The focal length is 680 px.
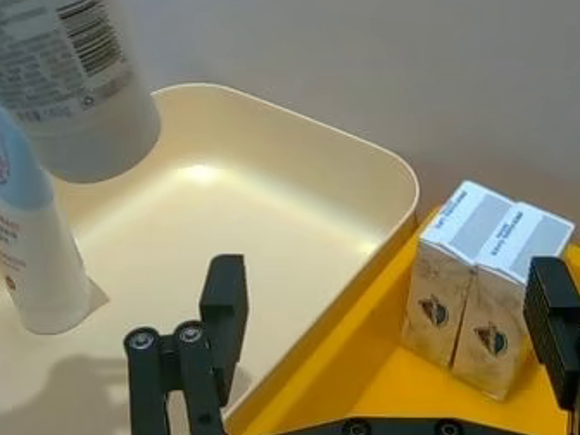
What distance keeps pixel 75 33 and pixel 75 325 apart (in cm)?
30.2

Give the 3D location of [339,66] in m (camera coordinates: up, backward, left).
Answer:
(0.105, -0.464, -0.034)

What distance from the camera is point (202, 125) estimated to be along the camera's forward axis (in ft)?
1.885

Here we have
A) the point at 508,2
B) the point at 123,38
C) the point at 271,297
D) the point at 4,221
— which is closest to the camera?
the point at 123,38

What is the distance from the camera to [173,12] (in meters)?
0.548

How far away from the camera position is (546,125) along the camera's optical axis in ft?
1.256

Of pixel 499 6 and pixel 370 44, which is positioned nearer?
pixel 499 6

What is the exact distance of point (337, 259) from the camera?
1.670 ft

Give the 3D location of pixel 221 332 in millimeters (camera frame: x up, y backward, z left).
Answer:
(-25, -156, 15)

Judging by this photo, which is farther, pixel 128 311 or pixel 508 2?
pixel 128 311

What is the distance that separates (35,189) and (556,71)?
0.297m

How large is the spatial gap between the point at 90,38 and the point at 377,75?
0.259 meters

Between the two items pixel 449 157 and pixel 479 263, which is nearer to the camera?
pixel 479 263

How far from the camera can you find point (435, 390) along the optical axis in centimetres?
41.9

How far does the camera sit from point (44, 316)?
0.464m

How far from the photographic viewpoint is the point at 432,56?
408 millimetres

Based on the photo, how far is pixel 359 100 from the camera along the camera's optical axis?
1.541 ft

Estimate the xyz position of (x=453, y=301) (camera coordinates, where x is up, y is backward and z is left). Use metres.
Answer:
(-0.047, -0.384, -0.092)

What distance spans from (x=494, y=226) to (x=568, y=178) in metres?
0.062

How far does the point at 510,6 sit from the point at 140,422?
0.305 metres

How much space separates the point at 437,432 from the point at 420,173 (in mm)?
360

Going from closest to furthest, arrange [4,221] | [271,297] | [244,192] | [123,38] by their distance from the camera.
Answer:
[123,38]
[4,221]
[271,297]
[244,192]

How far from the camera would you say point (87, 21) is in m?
0.216
